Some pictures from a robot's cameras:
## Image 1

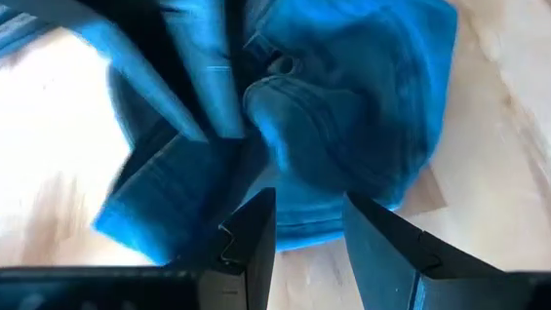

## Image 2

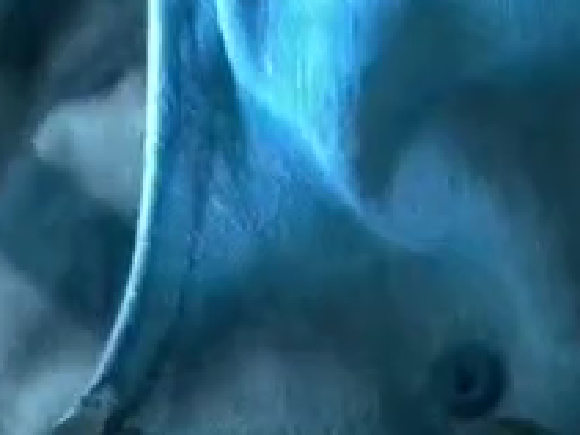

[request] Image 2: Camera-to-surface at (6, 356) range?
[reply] 11.5 cm
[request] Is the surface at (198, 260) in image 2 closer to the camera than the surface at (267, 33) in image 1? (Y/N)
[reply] Y
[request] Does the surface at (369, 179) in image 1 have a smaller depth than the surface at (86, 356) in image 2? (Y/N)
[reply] N
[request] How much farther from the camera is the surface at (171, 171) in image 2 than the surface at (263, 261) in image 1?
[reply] 3.9 cm
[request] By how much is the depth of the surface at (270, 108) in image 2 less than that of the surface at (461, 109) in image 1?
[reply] 3.1 cm
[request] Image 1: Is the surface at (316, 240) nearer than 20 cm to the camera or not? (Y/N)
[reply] Y
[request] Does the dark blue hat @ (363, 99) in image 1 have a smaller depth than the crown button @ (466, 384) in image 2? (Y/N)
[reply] N
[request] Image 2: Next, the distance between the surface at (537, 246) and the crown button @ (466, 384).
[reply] 1.9 cm
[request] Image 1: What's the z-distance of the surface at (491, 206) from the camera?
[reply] 13.0 cm
